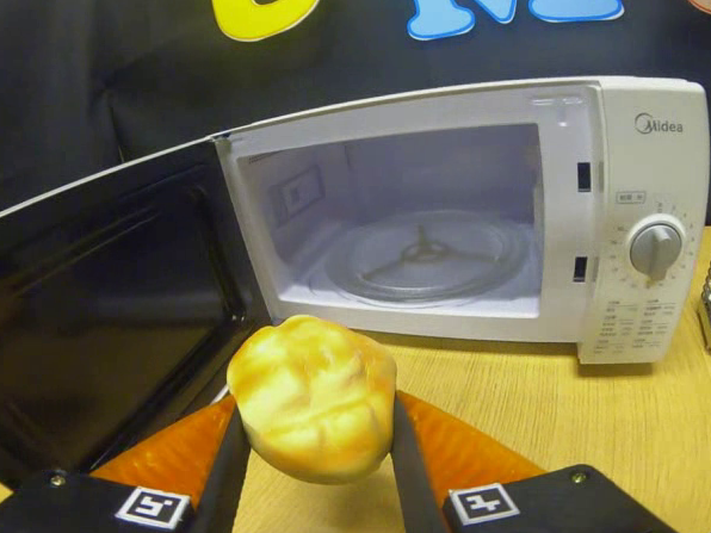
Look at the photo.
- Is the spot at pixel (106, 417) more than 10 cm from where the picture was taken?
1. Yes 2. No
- 1.
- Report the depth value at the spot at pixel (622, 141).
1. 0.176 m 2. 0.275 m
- 1.
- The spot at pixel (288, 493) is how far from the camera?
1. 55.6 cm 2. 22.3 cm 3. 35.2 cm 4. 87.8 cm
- 2.
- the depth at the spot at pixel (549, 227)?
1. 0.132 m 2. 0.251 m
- 2.
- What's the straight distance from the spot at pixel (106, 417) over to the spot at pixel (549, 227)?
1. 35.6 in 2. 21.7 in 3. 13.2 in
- 3.
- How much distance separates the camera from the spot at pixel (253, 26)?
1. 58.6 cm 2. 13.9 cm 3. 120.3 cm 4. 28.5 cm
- 1.
